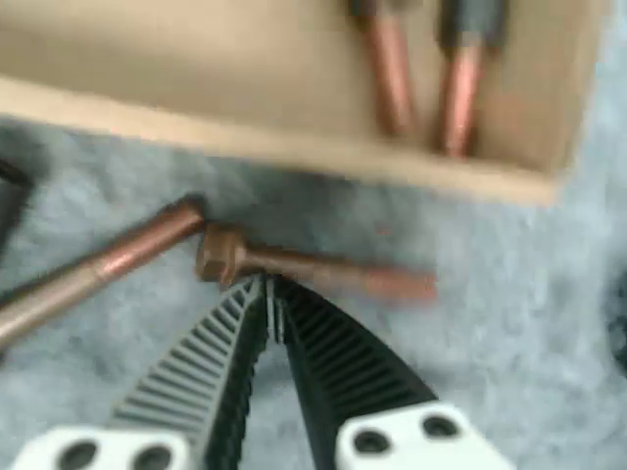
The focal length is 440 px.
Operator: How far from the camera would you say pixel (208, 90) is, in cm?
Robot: Around 12 centimetres.
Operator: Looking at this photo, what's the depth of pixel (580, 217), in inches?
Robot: Looks like 6 inches.
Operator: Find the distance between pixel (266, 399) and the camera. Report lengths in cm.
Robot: 13 centimetres.
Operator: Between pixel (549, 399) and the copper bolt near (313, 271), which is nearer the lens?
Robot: Closer: the copper bolt near (313, 271)
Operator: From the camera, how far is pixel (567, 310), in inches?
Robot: 6 inches from the camera.
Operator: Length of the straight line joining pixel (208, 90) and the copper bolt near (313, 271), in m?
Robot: 0.06 metres
